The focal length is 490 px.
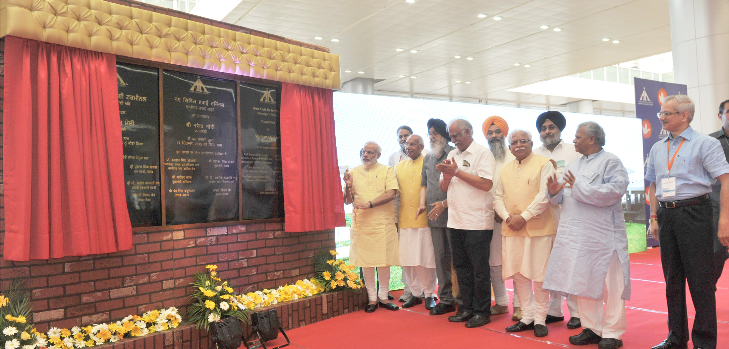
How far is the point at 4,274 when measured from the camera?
3043 mm

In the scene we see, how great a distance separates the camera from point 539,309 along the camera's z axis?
3779mm

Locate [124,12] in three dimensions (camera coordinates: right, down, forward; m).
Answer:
(-1.74, -1.17, 3.54)

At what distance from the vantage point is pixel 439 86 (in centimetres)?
1755

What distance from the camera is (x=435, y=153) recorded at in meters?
4.66

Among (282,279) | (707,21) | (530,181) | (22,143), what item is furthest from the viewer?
(707,21)

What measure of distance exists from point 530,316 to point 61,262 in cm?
342

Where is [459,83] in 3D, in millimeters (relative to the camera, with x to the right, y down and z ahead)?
(3365, -3212, 17375)

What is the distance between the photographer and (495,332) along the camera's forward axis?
3.90 meters

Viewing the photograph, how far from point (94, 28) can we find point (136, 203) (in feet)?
4.12

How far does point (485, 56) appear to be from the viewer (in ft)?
45.9

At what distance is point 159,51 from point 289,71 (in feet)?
3.88

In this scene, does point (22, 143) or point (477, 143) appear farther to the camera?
point (477, 143)

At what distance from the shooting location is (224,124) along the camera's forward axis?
4.17m

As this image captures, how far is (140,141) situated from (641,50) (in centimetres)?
1487

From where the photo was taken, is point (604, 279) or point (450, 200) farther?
point (450, 200)

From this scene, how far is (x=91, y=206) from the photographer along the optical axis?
10.7ft

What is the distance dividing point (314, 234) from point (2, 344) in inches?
103

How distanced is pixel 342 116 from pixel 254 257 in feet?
6.66

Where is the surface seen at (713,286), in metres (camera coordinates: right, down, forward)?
(2.18, 0.70, 3.07)

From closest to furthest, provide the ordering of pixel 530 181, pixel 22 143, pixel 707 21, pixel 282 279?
pixel 22 143, pixel 530 181, pixel 282 279, pixel 707 21

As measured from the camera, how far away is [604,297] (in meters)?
3.40

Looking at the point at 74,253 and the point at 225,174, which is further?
the point at 225,174
